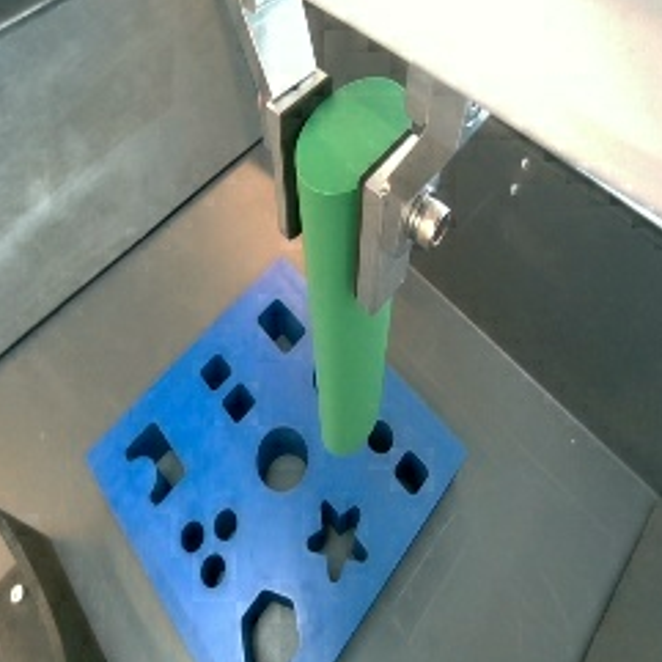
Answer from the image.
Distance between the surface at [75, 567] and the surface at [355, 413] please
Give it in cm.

30.9 cm

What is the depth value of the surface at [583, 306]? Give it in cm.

37.1 cm

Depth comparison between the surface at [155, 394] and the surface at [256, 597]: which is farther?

the surface at [155, 394]

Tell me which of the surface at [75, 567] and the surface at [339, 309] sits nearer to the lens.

the surface at [339, 309]

